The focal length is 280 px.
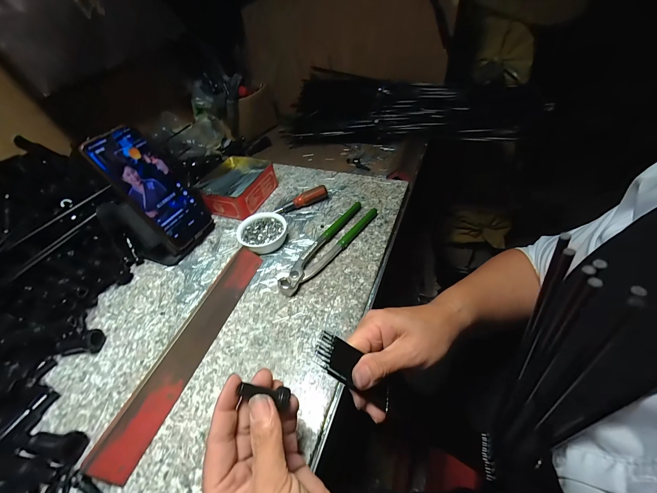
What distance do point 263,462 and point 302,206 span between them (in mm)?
372

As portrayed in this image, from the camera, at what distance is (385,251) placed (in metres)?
0.40

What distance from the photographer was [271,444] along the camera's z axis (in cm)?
18.1

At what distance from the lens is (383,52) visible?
29.07 inches

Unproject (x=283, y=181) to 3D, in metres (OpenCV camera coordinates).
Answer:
(-0.090, -0.129, 0.558)

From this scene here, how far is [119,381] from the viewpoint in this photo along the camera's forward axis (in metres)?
0.30

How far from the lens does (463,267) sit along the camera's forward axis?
1.26 meters

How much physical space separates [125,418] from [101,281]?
21.4 centimetres

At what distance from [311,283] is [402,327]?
0.16 metres

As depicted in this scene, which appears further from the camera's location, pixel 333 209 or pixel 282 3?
pixel 282 3

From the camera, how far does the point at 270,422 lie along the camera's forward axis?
19.0 centimetres

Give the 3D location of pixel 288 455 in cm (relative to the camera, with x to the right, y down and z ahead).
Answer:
(-3.0, 15.8, 21.1)

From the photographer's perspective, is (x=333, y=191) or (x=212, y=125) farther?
(x=212, y=125)

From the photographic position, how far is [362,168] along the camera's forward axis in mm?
605

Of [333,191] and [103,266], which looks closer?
[103,266]

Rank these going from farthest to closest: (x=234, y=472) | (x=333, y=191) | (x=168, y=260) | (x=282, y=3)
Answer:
(x=282, y=3), (x=333, y=191), (x=168, y=260), (x=234, y=472)

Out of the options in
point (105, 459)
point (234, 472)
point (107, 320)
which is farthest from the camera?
point (107, 320)

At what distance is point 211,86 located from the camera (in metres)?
0.65

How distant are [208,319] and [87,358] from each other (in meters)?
0.15

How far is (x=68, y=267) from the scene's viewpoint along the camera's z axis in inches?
14.28

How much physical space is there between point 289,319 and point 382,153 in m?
0.47

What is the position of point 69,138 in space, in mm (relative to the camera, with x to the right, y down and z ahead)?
(-478, -200, 518)

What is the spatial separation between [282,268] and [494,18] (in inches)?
31.68
